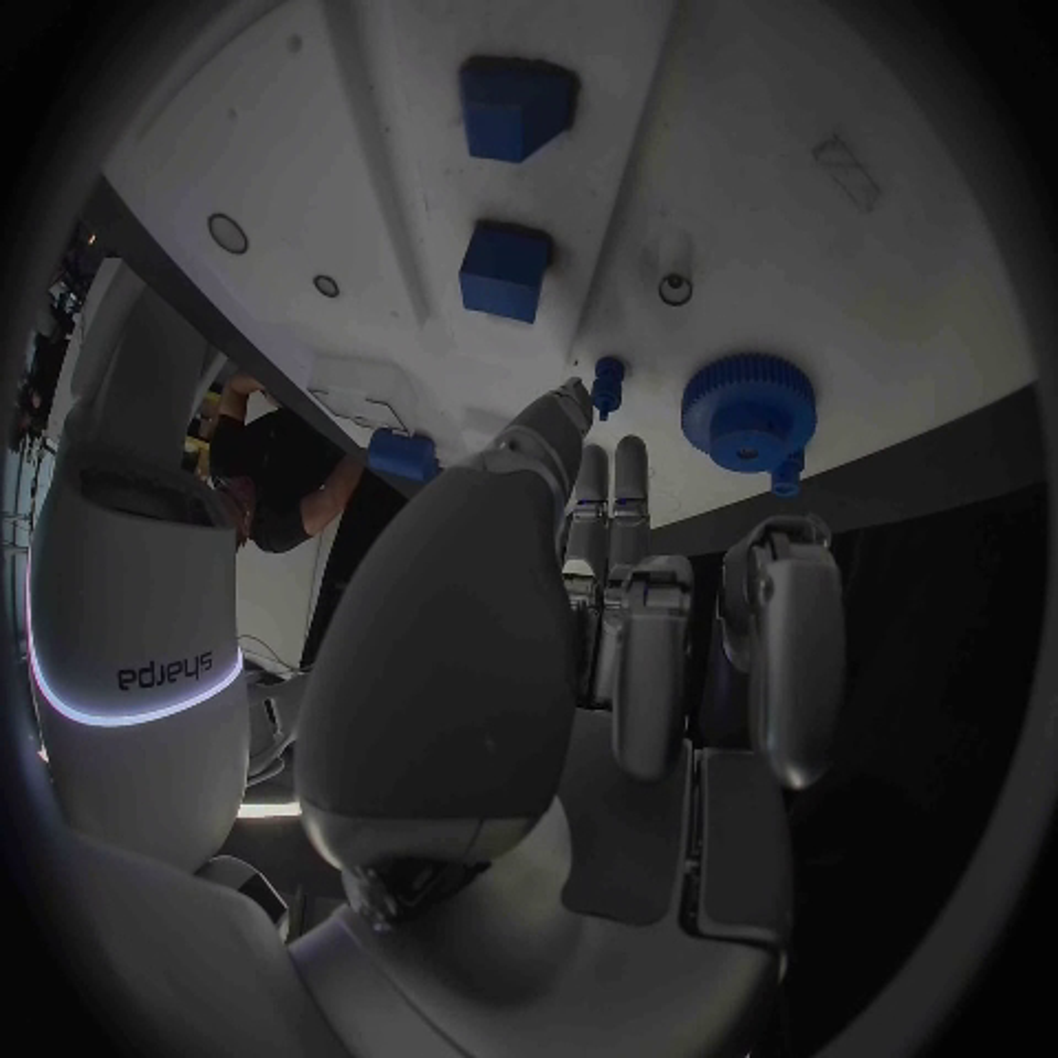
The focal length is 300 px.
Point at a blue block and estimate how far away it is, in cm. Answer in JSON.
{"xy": [501, 274], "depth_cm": 6.3}
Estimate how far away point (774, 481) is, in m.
0.112
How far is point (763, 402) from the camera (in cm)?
8.2
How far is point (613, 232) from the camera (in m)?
0.064
